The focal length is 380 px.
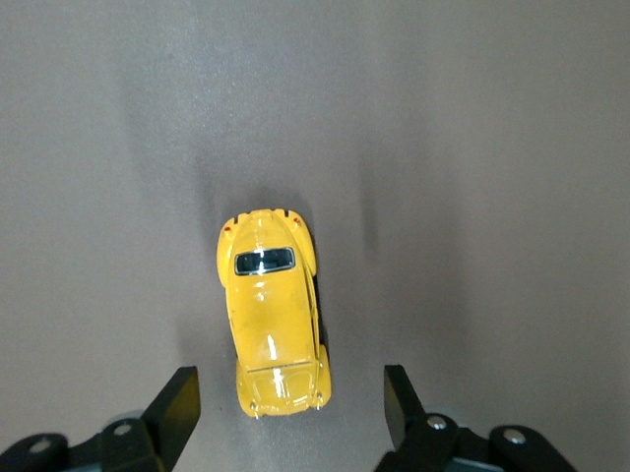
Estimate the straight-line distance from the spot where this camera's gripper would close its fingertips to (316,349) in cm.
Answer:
2.5

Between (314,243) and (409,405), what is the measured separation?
10.0 cm

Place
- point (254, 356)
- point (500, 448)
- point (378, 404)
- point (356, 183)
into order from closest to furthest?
1. point (500, 448)
2. point (254, 356)
3. point (356, 183)
4. point (378, 404)

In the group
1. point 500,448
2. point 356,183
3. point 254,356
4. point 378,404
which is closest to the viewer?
point 500,448

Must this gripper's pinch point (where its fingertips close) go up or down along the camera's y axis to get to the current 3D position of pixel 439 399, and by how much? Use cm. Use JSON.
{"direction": "down", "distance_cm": 3.5}

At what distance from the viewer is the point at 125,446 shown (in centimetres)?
9.9

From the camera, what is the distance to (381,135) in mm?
194

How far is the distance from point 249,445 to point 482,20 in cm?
26.0

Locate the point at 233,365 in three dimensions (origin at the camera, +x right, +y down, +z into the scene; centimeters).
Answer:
(-4.6, 7.0, 20.8)

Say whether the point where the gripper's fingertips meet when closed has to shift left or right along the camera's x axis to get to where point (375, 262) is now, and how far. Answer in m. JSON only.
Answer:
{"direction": "right", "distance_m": 0.042}

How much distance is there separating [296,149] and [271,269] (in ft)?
0.208

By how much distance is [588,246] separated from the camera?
8.37 inches

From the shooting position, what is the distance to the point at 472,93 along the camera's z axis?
19.4 cm

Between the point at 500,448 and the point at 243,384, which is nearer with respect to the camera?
the point at 500,448

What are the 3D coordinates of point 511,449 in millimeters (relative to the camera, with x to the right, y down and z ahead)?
(49, 54, 96)

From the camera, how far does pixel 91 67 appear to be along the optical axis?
0.584 feet

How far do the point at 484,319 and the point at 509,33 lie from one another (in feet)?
0.497

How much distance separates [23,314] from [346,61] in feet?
0.683

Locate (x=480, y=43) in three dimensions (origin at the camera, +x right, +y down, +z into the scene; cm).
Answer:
(8.2, -9.8, 19.0)

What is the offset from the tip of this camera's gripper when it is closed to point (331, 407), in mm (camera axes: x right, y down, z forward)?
(19, 38, 53)

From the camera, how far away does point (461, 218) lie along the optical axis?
20.4 centimetres

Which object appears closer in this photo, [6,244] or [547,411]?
[6,244]

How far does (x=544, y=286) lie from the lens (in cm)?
21.5

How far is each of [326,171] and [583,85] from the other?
0.467ft

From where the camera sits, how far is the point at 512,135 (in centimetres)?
19.9

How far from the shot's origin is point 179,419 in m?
0.132

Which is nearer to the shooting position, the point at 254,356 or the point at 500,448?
the point at 500,448
